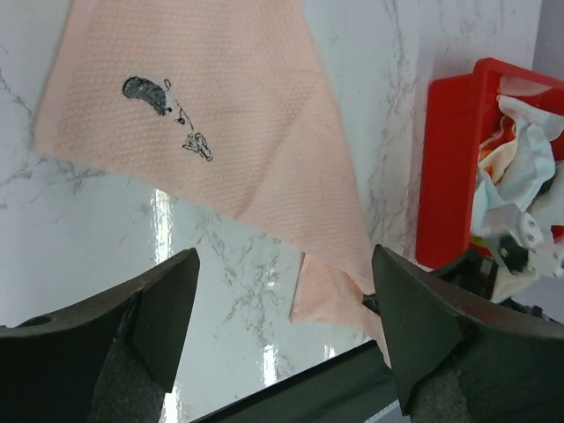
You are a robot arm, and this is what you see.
[request] which is nearer, the surface at x=106, y=304 or the red tray at x=448, y=176
[reply] The surface at x=106, y=304.
[request] is the surface at x=92, y=371 behind the surface at x=488, y=68 depth-wise
(Y/N)
[reply] N.
[request] Depth check: which is nearer the camera, the surface at x=270, y=90 or the surface at x=517, y=263?
[reply] The surface at x=517, y=263.
[request] The red tray at x=448, y=176 and the surface at x=135, y=291: distance? (in millimetres)
[reply] ~439 mm.
